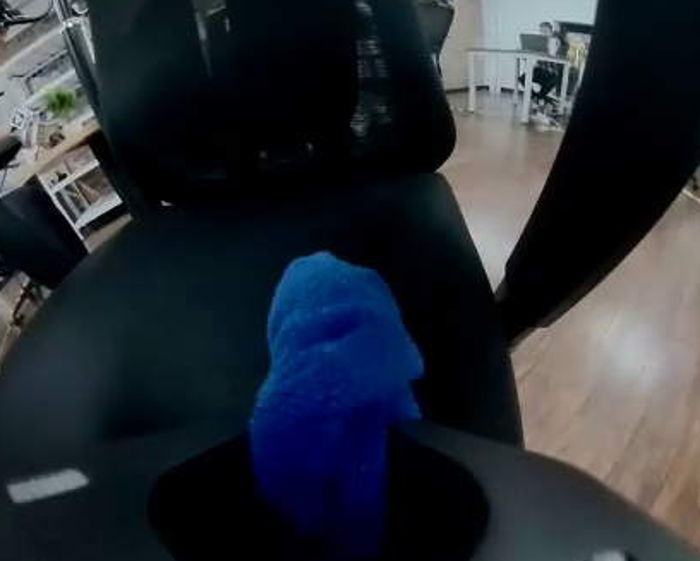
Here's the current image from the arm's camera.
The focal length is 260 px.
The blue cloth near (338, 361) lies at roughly 78 mm from the camera.
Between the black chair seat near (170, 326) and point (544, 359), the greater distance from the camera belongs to point (544, 359).
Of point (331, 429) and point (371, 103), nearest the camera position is point (331, 429).
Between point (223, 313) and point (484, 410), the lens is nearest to point (484, 410).
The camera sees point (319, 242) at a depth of 230 mm.
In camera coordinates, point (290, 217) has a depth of 269 mm.
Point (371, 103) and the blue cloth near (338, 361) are 293 mm apart.
